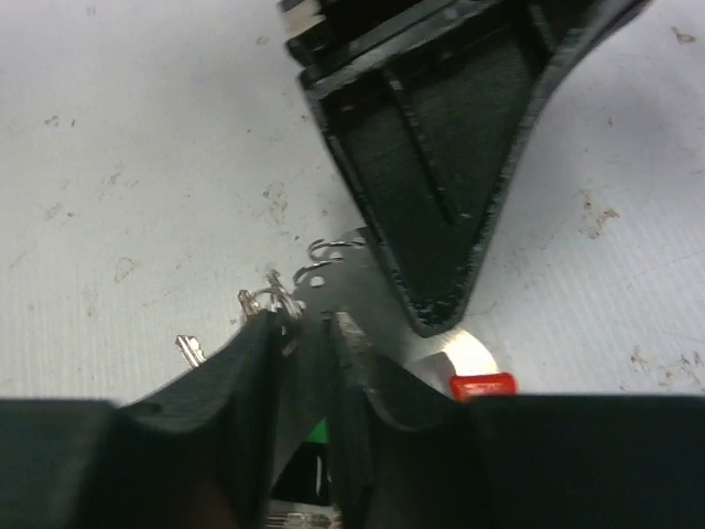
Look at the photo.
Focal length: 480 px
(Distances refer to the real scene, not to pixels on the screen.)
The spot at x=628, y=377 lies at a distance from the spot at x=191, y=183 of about 7.9 inches.
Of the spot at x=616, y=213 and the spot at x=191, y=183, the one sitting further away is the spot at x=191, y=183.
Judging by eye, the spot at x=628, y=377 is 7.0 inches from the camera.
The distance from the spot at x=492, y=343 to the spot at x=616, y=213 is 2.8 inches.
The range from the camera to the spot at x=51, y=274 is 8.8 inches.
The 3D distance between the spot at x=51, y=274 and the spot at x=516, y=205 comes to 8.7 inches.
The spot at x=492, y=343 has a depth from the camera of 7.3 inches.
